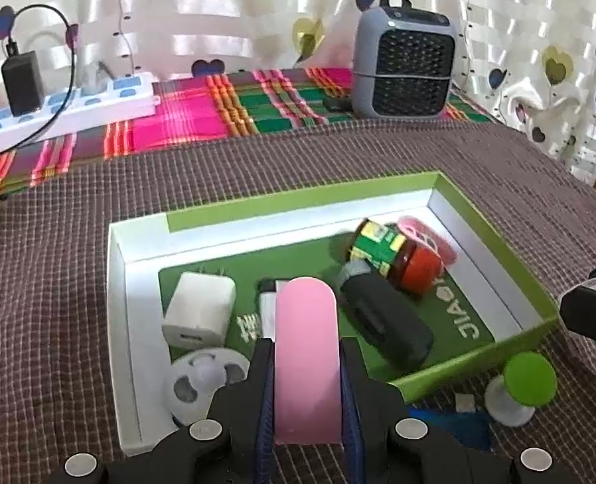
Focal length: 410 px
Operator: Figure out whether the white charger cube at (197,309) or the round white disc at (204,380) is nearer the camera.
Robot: Of the white charger cube at (197,309) and the round white disc at (204,380), the one nearer the lens is the round white disc.
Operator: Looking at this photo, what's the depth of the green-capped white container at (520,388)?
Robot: The green-capped white container at (520,388) appears at a camera distance of 176 mm.
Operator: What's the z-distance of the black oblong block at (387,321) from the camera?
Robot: The depth at the black oblong block at (387,321) is 206 mm.
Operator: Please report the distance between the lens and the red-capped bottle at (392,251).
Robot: From the look of it, the red-capped bottle at (392,251) is 237 mm from the camera.
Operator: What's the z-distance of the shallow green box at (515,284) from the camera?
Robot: In this image, the depth of the shallow green box at (515,284) is roughly 237 mm.
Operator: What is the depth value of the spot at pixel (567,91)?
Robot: The depth of the spot at pixel (567,91) is 622 mm.
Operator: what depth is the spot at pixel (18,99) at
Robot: The camera sees the spot at pixel (18,99) at a depth of 356 mm.
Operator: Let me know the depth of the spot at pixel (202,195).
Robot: The distance between the lens and the spot at pixel (202,195) is 318 mm.
